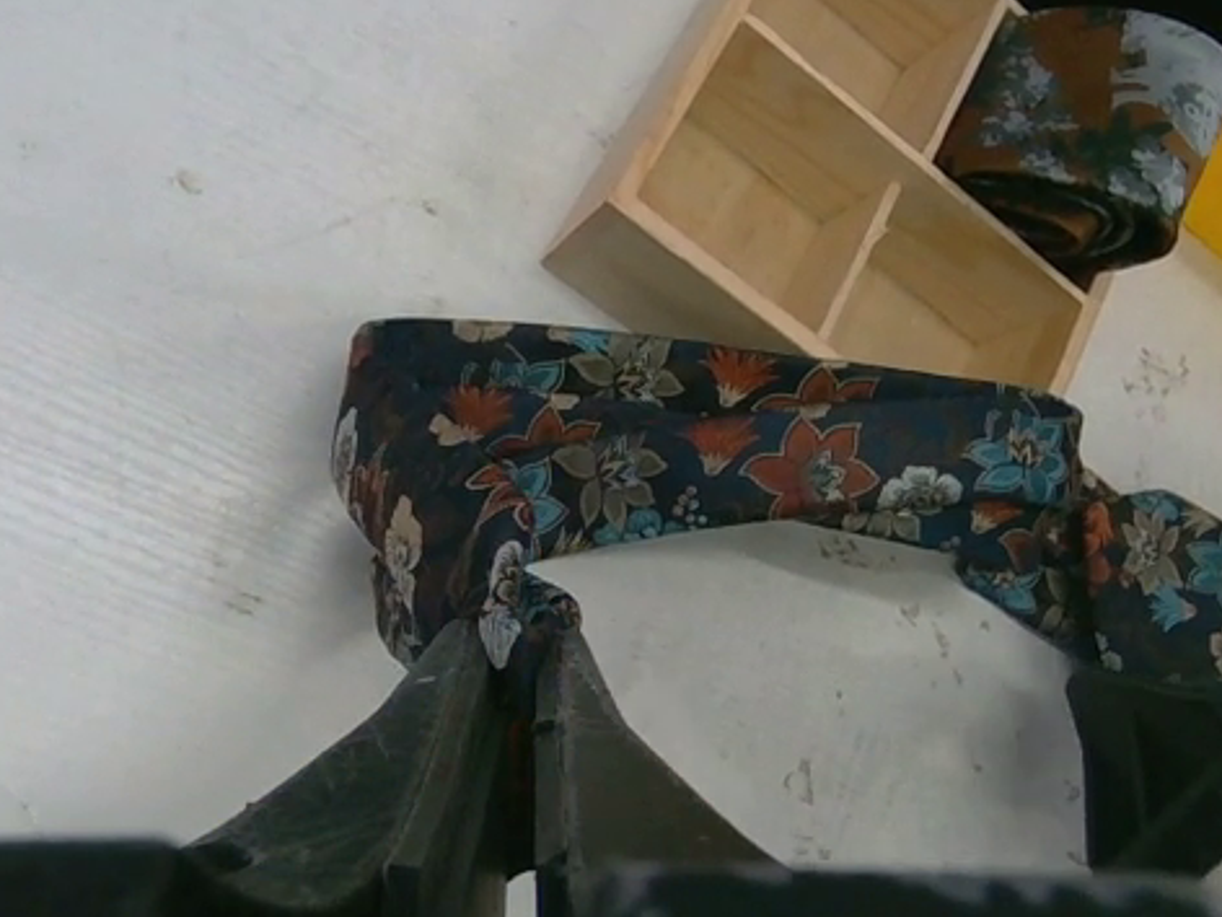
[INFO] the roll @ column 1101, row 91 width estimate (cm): 7.4
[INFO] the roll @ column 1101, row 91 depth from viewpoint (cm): 34.0
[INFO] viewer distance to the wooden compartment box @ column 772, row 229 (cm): 38.6
